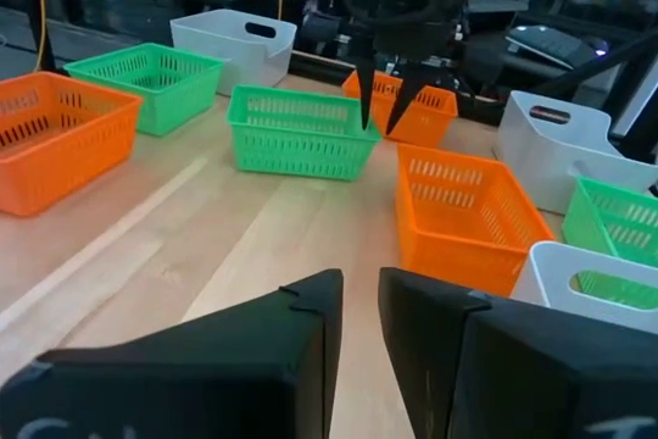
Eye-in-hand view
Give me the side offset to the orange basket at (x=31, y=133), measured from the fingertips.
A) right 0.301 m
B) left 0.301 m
B
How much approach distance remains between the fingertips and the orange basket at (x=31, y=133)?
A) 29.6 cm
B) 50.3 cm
A
